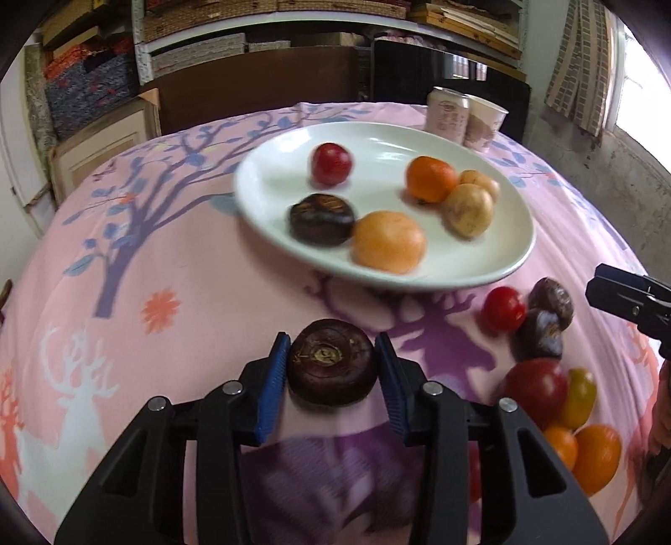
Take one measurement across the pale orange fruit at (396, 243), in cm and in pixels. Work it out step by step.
Real size: about 4.4 cm
Edges: (353, 231), (425, 251)
Size in pixels = sqrt((425 - 353)^2 + (251 - 231)^2) = 75 px
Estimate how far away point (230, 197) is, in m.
0.22
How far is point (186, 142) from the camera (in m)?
0.33
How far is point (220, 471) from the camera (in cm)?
4.4
